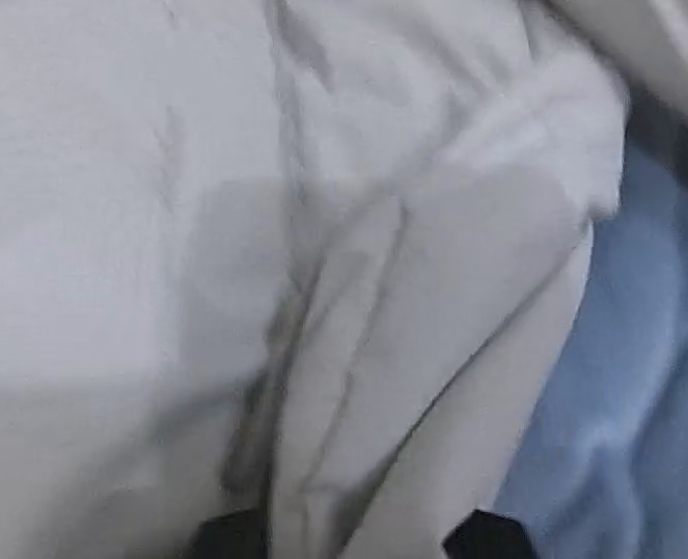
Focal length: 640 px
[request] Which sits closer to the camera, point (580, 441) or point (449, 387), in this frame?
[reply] Point (449, 387)
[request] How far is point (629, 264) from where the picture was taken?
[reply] About 176 mm
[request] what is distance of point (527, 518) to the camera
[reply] About 135 mm
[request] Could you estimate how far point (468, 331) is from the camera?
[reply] About 107 mm
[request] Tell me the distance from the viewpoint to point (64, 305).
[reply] About 107 mm
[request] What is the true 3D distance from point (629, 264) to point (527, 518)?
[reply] About 83 mm
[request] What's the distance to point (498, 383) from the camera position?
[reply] About 104 mm
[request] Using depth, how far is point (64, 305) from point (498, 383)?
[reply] About 77 mm
